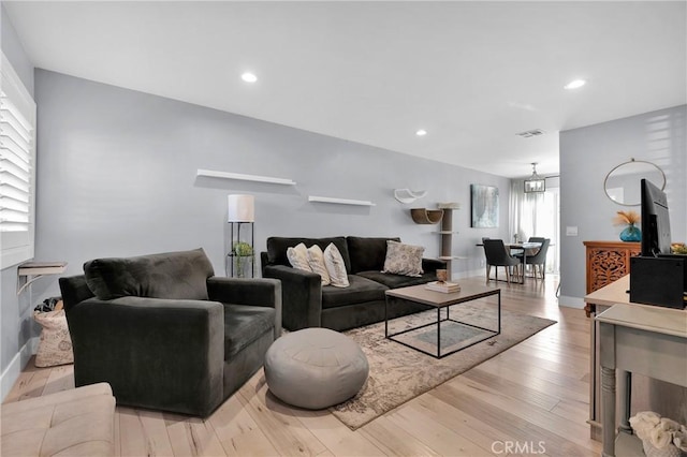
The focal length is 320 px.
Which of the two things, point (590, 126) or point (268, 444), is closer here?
point (268, 444)

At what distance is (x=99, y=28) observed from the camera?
216cm

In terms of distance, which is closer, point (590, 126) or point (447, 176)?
point (590, 126)

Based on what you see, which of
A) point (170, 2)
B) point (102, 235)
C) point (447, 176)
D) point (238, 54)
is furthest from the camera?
point (447, 176)

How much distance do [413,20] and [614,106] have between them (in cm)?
299

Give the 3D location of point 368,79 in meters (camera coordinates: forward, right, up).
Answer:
(2.88, 0.23, 1.36)

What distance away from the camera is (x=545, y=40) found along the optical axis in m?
2.26

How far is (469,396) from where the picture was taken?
6.51 feet

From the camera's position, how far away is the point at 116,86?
2980mm

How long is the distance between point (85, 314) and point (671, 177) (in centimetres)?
565

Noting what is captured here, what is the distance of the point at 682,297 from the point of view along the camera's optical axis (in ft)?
4.01

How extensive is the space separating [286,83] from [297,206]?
1.66 metres

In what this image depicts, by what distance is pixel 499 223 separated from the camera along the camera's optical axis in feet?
25.6

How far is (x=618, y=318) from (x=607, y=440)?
51 cm

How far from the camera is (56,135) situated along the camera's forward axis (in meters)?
2.71

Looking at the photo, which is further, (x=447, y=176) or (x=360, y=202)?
(x=447, y=176)

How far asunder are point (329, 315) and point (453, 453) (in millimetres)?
1704

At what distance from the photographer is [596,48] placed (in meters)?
2.37

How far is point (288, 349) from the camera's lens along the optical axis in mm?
1908

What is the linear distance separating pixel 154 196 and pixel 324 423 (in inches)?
106

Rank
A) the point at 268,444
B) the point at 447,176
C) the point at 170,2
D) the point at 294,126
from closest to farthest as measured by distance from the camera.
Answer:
the point at 268,444, the point at 170,2, the point at 294,126, the point at 447,176

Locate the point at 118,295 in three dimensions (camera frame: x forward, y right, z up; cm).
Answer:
(187, -133, -40)

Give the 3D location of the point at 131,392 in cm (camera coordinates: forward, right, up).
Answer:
(177, -119, -92)
